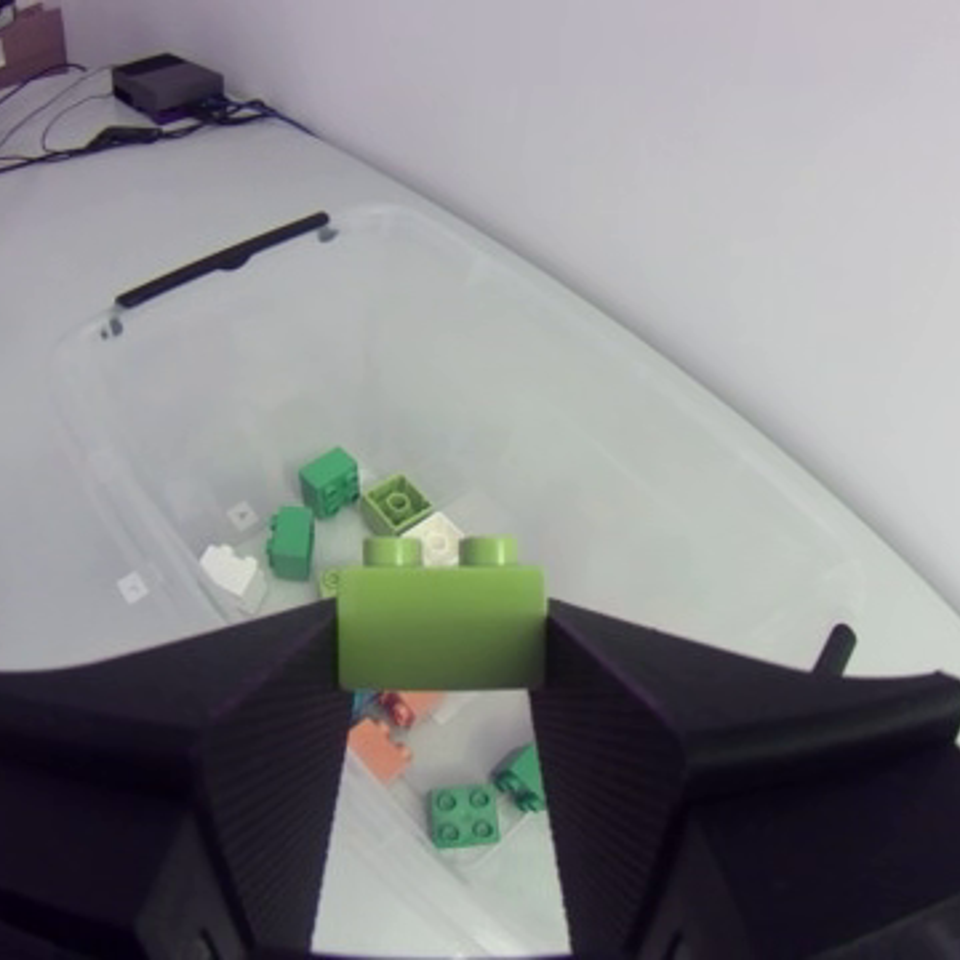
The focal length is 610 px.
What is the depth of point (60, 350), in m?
0.197
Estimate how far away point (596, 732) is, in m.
0.064
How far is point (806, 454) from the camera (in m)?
0.473
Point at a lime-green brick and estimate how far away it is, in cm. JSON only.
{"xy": [433, 628], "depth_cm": 9.1}
